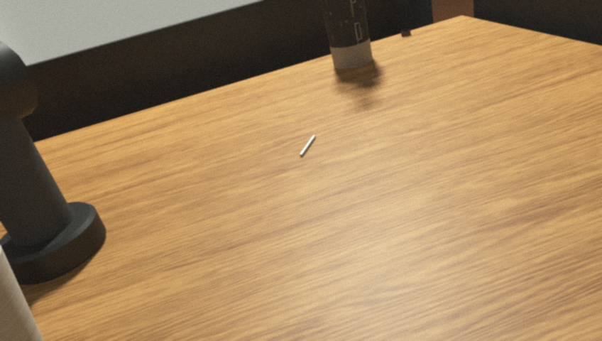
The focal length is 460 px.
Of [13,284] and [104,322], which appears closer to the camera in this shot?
[13,284]

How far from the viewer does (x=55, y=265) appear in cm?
45.7

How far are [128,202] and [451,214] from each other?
39.0 cm

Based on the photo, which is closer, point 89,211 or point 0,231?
point 89,211

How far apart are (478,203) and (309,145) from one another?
24.4cm

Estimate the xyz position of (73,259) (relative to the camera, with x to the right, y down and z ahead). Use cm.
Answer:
(-23.2, 9.1, 46.6)

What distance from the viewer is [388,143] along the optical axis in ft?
1.821

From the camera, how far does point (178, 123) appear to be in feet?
2.623

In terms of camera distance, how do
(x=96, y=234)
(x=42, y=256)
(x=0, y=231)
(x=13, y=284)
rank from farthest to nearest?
(x=0, y=231), (x=96, y=234), (x=42, y=256), (x=13, y=284)

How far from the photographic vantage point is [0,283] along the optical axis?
33.8 centimetres

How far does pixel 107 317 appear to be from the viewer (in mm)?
395

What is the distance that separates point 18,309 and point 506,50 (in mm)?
743

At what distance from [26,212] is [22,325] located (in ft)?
0.432

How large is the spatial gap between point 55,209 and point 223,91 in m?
0.489

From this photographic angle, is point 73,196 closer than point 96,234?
No

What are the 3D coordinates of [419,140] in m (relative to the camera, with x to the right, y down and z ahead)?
(0.141, -0.036, 0.545)

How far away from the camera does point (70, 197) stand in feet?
2.069

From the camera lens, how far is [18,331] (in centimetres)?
35.4

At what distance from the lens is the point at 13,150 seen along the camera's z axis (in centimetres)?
43.1

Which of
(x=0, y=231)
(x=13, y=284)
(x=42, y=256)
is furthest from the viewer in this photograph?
(x=0, y=231)

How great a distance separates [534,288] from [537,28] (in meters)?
0.680

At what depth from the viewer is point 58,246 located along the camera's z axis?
1.492ft

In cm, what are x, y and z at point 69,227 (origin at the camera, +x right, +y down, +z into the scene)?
(-24.2, 6.0, 47.9)
